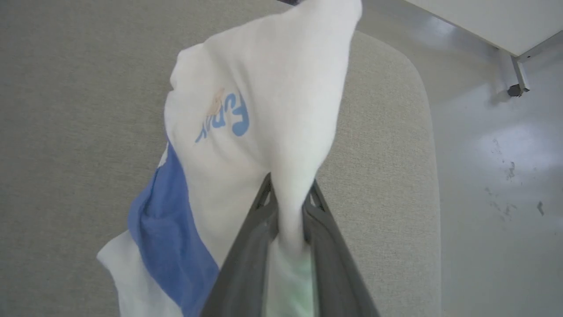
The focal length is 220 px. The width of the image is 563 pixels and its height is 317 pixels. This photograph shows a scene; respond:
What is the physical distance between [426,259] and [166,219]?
272mm

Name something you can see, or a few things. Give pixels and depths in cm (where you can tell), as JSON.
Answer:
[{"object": "shiny grey floor", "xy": [506, 154], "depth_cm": 86.3}, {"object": "garment", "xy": [264, 110]}]

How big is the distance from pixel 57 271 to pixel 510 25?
1480mm

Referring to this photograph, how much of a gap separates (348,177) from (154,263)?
192 millimetres

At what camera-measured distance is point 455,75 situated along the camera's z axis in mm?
926

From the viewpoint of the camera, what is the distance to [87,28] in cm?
19.8

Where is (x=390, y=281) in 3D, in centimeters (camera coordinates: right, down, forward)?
(11.2, 12.8, 22.2)

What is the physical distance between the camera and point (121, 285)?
5.65 inches

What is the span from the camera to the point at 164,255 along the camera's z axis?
146 millimetres

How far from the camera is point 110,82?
0.626 ft

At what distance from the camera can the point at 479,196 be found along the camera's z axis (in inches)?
30.07

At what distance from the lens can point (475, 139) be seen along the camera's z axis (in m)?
0.840

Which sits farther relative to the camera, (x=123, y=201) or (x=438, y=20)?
(x=438, y=20)

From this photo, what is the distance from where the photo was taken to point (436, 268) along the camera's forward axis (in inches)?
9.66

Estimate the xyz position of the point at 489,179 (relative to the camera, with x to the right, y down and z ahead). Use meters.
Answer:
(0.786, 0.082, 0.798)

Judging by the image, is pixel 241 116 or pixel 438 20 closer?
pixel 241 116

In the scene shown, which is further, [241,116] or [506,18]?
[506,18]

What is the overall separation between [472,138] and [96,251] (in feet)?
3.705
